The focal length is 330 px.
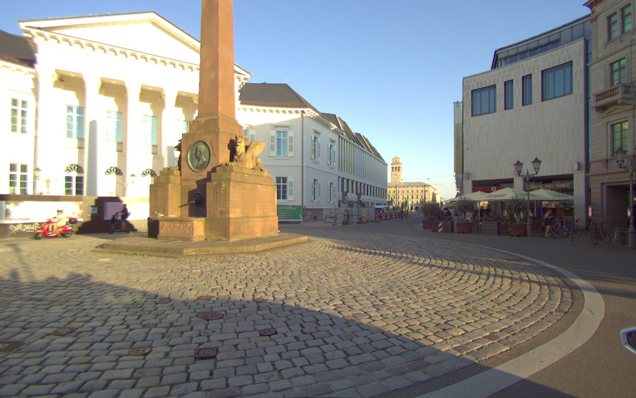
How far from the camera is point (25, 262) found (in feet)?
23.7

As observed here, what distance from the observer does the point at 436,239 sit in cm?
1463

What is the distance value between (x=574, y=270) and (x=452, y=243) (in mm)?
5001

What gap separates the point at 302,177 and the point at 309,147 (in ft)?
13.2

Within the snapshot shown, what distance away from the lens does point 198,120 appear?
11506mm

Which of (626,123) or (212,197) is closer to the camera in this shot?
(212,197)

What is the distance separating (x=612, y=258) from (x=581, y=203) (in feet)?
60.4

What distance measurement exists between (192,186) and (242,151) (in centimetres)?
212

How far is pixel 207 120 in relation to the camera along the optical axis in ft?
37.4

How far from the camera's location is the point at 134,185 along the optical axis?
2877 centimetres

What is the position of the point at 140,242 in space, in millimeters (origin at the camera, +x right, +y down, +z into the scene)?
(-5134, 1121, 9326)

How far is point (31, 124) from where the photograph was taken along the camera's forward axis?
28.2m

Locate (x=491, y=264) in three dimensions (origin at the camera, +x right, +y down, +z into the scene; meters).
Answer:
(4.44, 1.56, 8.47)

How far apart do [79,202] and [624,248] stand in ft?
99.6

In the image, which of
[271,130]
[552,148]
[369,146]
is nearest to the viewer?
[552,148]

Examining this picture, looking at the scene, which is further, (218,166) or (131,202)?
(131,202)

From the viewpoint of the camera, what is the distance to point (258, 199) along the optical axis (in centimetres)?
1172

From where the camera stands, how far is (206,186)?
1045cm

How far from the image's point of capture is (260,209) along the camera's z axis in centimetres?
1179

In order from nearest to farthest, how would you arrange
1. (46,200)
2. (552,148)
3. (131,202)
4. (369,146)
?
(46,200)
(131,202)
(552,148)
(369,146)

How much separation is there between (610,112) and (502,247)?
18073mm

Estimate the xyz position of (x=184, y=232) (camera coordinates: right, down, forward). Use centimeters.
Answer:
(-426, 93, 1019)

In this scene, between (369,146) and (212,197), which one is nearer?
(212,197)
